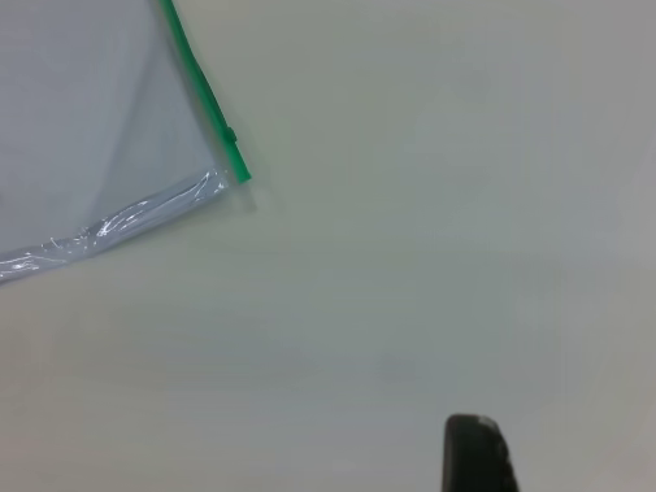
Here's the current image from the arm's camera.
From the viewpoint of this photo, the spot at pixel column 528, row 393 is 489 millimeters away.
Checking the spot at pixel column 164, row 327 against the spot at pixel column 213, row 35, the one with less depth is the spot at pixel column 164, row 327.
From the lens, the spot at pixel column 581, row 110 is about 602 millimeters away.
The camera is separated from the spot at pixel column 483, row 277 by 529 millimeters.
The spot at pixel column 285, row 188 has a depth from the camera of 566 millimeters.
